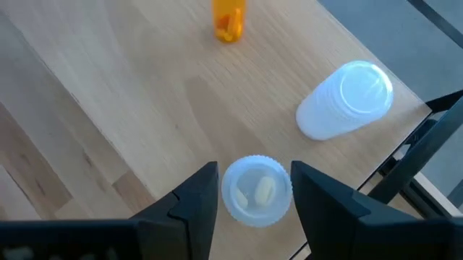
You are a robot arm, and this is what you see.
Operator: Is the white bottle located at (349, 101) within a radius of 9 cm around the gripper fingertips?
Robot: yes
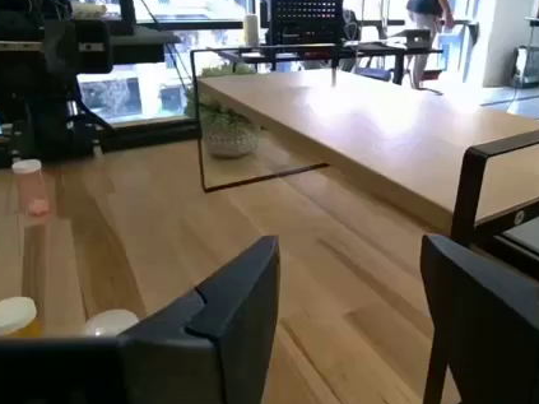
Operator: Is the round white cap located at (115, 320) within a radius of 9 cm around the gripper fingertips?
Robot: no
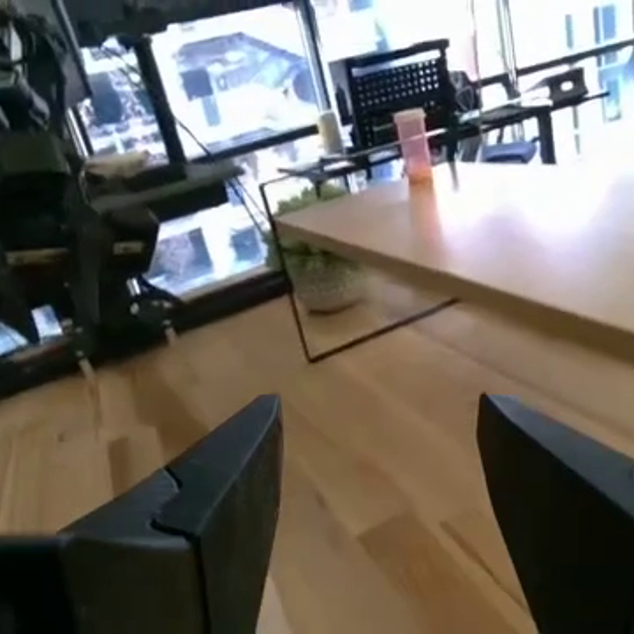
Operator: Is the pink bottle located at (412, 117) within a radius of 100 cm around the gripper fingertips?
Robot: yes
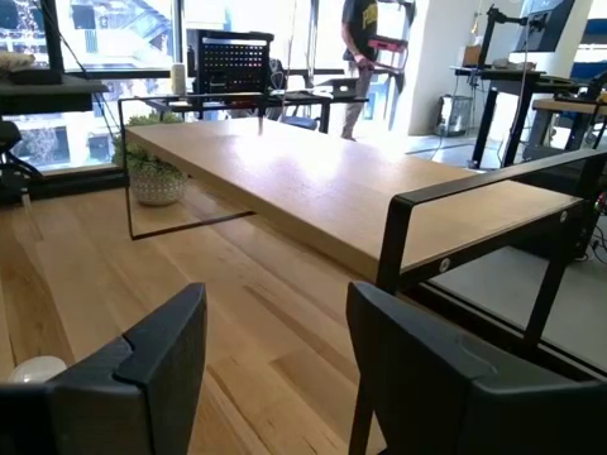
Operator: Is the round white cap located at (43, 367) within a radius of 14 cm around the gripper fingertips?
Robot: no
